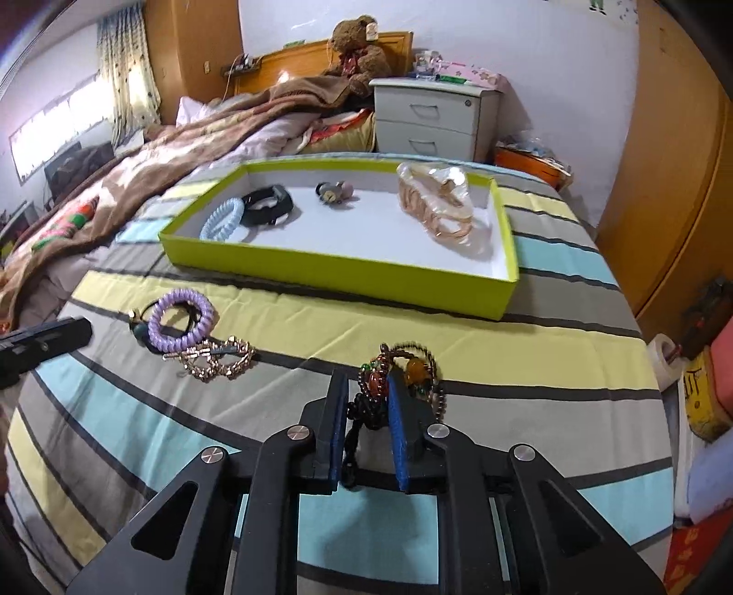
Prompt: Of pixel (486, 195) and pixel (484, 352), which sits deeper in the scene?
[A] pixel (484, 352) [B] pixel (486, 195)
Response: B

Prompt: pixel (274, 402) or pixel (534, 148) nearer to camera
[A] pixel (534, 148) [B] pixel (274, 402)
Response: B

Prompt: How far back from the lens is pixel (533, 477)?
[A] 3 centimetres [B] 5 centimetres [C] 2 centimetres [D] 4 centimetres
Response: B

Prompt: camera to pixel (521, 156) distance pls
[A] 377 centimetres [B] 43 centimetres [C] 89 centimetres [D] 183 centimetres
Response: C

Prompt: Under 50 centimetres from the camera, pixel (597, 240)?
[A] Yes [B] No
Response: B

